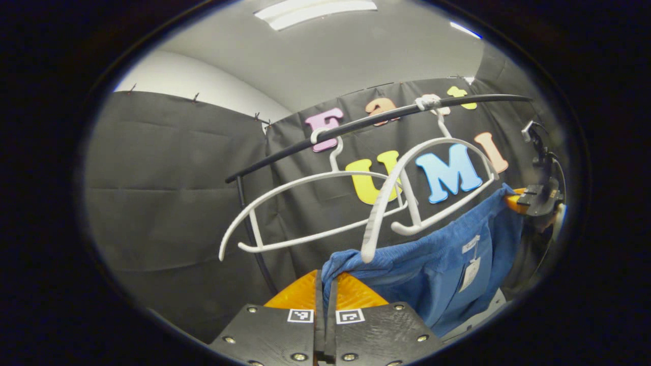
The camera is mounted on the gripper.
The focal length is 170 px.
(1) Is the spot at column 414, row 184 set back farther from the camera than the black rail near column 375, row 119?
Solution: yes
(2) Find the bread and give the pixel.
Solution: I can't find the bread in this picture.
